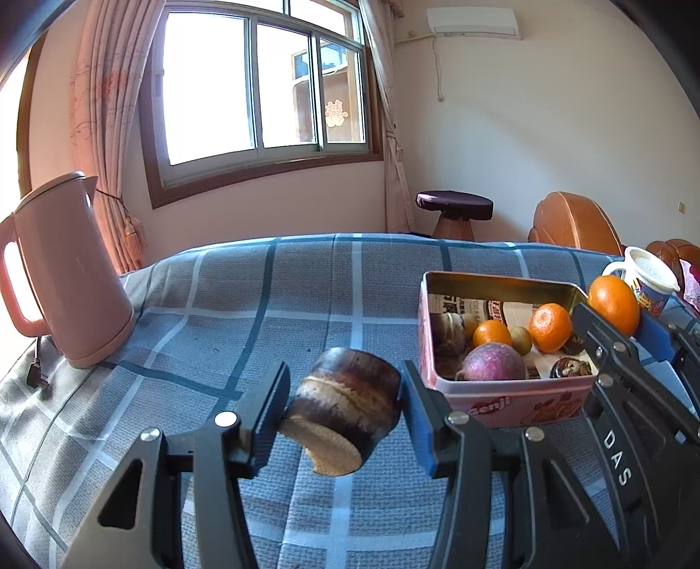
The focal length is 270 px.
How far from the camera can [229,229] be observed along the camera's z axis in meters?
1.149

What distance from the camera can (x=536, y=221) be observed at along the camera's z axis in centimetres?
151.9

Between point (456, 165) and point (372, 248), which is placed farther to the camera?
point (456, 165)

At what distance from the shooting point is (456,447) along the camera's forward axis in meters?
0.066

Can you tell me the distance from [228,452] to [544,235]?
1.828 m

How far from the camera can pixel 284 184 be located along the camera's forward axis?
1.346 m

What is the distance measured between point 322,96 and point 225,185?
37.98 inches

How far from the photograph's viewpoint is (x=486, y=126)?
5.487 feet

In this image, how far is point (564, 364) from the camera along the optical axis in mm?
160

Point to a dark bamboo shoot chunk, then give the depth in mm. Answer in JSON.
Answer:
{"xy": [345, 409], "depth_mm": 84}

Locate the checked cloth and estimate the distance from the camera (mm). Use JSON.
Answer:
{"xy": [218, 306], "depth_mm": 298}

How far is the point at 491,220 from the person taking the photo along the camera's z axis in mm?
2064

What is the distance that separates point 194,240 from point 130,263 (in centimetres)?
34.8

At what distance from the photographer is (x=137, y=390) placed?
19.1cm

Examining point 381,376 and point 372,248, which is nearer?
point 381,376

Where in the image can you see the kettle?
(65, 272)

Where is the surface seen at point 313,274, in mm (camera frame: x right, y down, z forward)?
(-33, -28, 304)

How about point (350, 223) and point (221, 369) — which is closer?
point (221, 369)

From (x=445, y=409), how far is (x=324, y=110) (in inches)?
74.24

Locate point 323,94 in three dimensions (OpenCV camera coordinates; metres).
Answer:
(-0.123, -1.358, 1.392)

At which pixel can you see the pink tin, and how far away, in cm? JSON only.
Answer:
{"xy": [507, 404], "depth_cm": 14.0}
